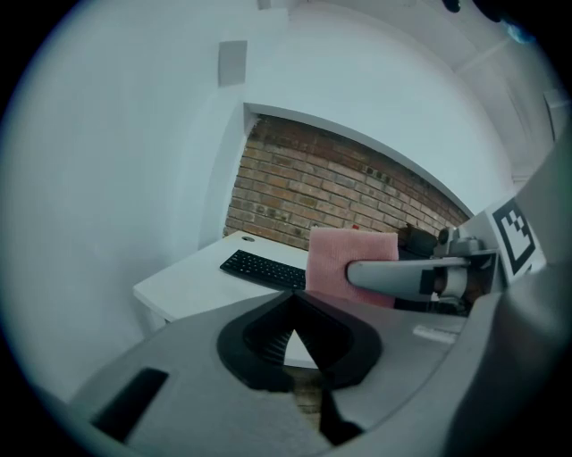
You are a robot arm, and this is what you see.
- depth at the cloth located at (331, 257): 0.134 m
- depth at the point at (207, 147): 0.500 m
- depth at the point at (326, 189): 0.717 m
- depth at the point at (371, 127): 0.517 m
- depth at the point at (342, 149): 0.683 m
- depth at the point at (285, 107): 0.516 m
